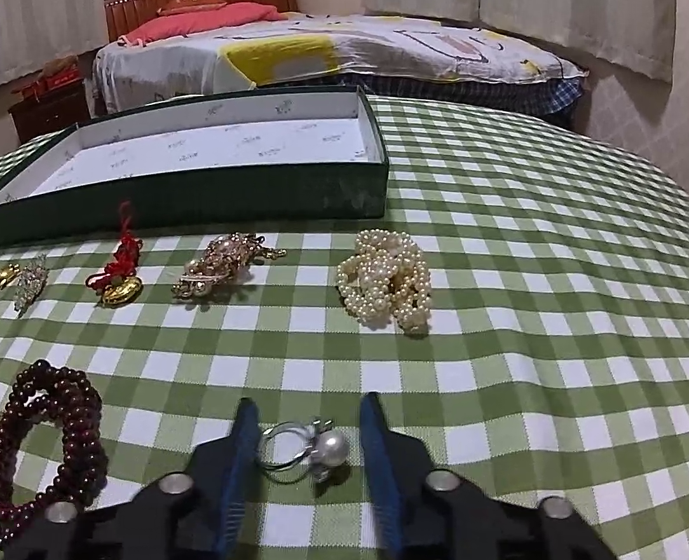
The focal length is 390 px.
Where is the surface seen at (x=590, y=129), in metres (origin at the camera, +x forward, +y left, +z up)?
(1.325, -1.049, 0.651)

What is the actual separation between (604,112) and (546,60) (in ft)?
1.202

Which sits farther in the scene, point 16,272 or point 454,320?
point 16,272

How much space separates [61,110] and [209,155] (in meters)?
2.107

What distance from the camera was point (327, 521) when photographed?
9.7 centimetres

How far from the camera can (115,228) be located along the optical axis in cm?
21.8

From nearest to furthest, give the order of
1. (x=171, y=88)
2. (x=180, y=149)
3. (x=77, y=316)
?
(x=77, y=316) < (x=180, y=149) < (x=171, y=88)

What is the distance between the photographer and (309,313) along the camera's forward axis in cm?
16.6

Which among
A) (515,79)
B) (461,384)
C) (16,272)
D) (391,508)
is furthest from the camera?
(515,79)

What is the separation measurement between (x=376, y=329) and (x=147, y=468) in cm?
10.3

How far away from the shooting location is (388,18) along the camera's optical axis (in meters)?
1.688

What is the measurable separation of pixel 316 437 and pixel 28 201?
0.790ft

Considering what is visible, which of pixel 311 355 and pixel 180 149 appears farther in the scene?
pixel 180 149

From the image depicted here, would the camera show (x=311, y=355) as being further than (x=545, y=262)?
No

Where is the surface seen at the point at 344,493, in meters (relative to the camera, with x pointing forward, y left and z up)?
(0.104, -0.001, -0.063)

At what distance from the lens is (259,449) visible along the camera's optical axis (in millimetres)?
115

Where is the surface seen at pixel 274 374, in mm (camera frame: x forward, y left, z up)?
(141, 26, -35)

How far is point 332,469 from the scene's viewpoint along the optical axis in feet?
0.361

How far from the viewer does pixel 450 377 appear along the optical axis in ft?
0.461

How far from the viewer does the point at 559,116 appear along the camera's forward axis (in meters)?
1.257

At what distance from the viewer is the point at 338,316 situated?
0.541 ft

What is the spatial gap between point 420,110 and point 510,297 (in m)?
0.303

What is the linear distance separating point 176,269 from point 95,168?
224 millimetres
